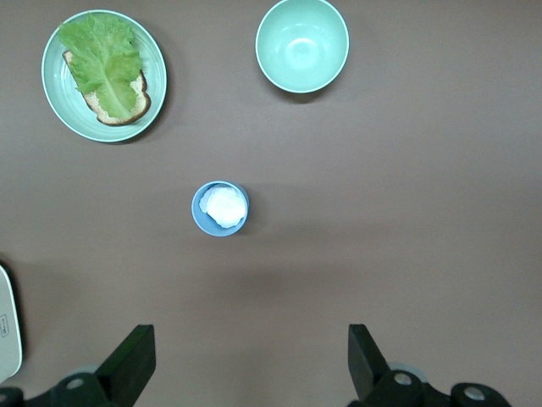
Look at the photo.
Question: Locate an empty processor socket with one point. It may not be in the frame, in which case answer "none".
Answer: none

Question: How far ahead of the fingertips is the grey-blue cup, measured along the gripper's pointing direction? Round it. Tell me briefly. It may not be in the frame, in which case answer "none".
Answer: Still 14 inches.

